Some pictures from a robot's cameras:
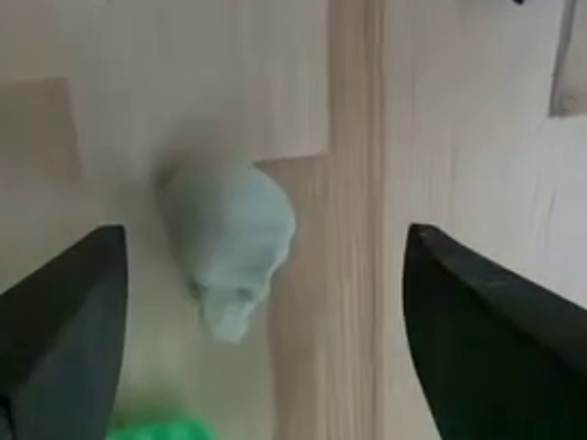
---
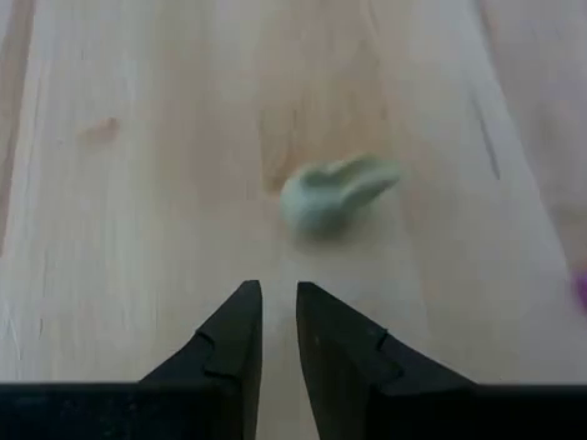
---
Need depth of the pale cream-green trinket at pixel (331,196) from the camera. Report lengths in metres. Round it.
~0.13 meters
